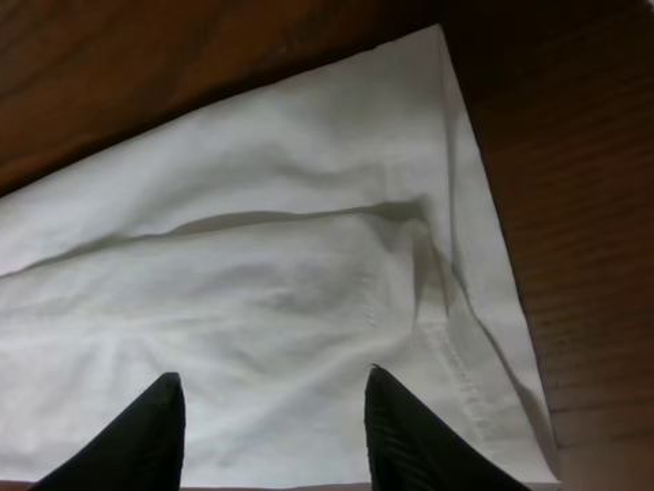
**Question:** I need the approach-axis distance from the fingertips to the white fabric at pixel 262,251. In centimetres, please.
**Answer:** 9.5

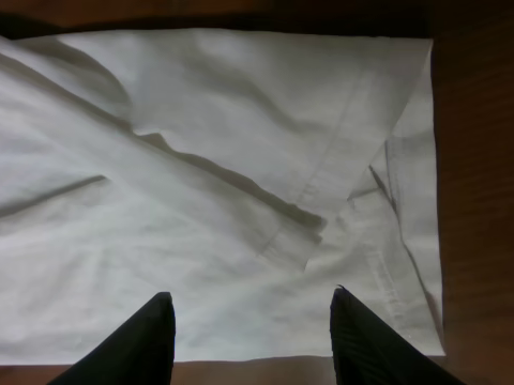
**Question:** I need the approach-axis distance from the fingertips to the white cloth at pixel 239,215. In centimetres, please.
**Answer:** 8.7

